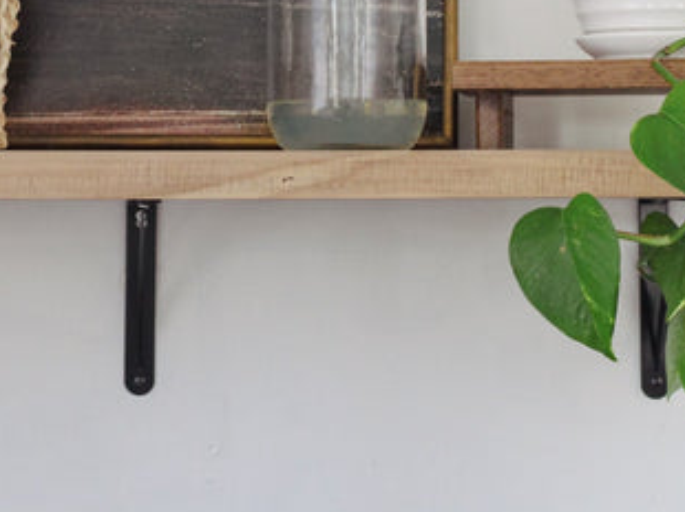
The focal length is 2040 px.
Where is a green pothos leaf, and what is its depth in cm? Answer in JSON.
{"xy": [571, 270], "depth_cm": 140.1}
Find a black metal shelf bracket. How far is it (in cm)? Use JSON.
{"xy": [140, 296], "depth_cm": 169.9}
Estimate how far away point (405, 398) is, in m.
1.720
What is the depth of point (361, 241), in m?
1.735
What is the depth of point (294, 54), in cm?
162.8
